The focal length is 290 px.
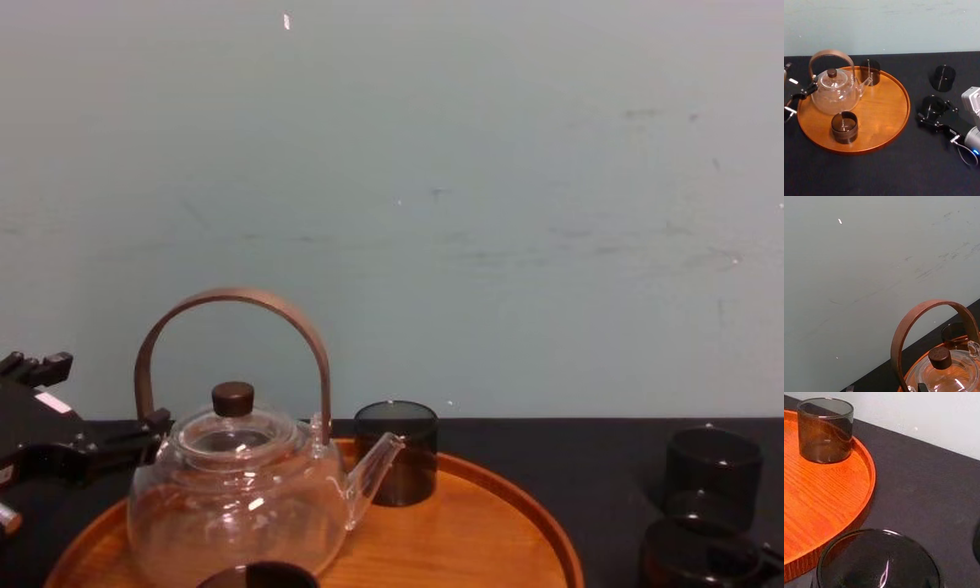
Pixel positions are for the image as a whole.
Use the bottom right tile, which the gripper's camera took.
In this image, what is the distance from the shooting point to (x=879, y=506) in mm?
291

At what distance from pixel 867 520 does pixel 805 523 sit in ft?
0.19

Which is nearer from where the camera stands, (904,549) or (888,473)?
(904,549)

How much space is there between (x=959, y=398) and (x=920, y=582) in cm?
30.0

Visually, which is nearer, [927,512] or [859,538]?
[859,538]

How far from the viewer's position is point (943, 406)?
1.365ft

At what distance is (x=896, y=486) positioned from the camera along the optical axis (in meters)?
0.33

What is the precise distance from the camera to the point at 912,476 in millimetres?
350

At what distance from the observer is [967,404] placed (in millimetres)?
398

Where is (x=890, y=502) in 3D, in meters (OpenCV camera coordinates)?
(0.008, 0.013, 0.299)

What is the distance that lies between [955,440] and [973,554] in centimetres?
22.0

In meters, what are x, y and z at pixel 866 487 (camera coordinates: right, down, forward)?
(-0.017, -0.003, 0.309)

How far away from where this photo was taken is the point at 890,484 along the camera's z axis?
32.8 cm

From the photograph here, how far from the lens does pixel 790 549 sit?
0.727ft

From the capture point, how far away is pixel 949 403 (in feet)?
1.35

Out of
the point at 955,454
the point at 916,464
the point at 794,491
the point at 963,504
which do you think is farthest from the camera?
the point at 955,454

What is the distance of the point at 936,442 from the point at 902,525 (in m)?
0.21
